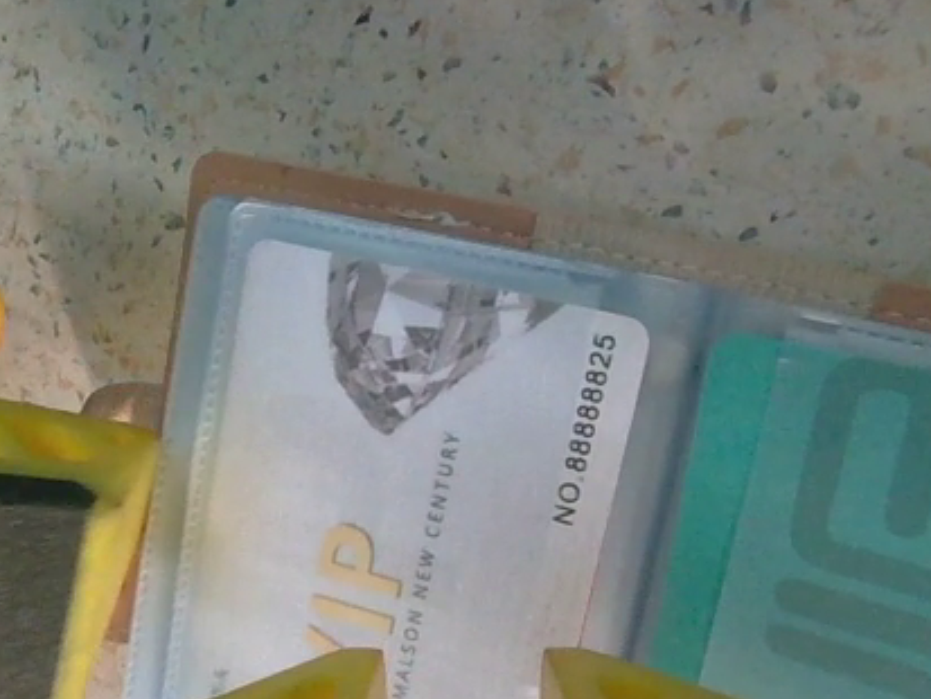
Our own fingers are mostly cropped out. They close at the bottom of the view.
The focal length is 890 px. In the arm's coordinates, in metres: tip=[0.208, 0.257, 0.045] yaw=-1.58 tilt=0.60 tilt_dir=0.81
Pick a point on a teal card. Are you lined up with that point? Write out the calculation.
Teal card: at (898, 560)
Going straight down, the gripper lands at: (530, 634)
Offset right in the image: about 0.041 m
Offset up in the image: about 0.012 m
Image right, in the arm's axes = (cos(yaw), sin(yaw)) = (cos(-1.58), sin(-1.58)) = (-0.009, -1.000)
Image up, in the arm's axes = (-sin(yaw), cos(yaw)) = (1.000, -0.009)
Move = offset right * image right + offset up * image up = 0.041 * (-0.009, -1.000) + 0.012 * (1.000, -0.009) = (0.012, -0.041) m
Target = tip + move = (0.208, 0.257) + (0.012, -0.041) = (0.220, 0.216) m
Distance to move = sqrt(0.012^2 + (-0.041)^2) = 0.043 m
Lined up (within 0.02 m)? 0.043 >= 0.02, so no
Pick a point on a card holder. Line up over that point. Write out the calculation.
Card holder: at (672, 301)
Going straight down, the gripper lands at: (530, 634)
Offset right in the image: about 0.017 m
Offset up in the image: about 0.041 m
Image right, in the arm's axes = (cos(yaw), sin(yaw)) = (cos(-1.58), sin(-1.58)) = (-0.009, -1.000)
Image up, in the arm's axes = (-sin(yaw), cos(yaw)) = (1.000, -0.009)
Move = offset right * image right + offset up * image up = 0.017 * (-0.009, -1.000) + 0.041 * (1.000, -0.009) = (0.041, -0.017) m
Target = tip + move = (0.208, 0.257) + (0.041, -0.017) = (0.249, 0.240) m
Distance to move = sqrt(0.041^2 + (-0.017)^2) = 0.044 m
Lined up before moving (within 0.02 m)? 0.044 >= 0.02, so no
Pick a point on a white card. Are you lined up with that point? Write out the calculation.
White card: at (402, 492)
Going straight down, the gripper lands at: (530, 634)
Offset right in the image: about -0.016 m
Offset up in the image: about 0.017 m
Image right, in the arm's axes = (cos(yaw), sin(yaw)) = (cos(-1.58), sin(-1.58)) = (-0.009, -1.000)
Image up, in the arm's axes = (-sin(yaw), cos(yaw)) = (1.000, -0.009)
Move = offset right * image right + offset up * image up = -0.016 * (-0.009, -1.000) + 0.017 * (1.000, -0.009) = (0.017, 0.016) m
Target = tip + move = (0.208, 0.257) + (0.017, 0.016) = (0.225, 0.273) m
Distance to move = sqrt(0.017^2 + 0.016^2) = 0.023 m
Lined up (within 0.02 m)? 0.023 >= 0.02, so no
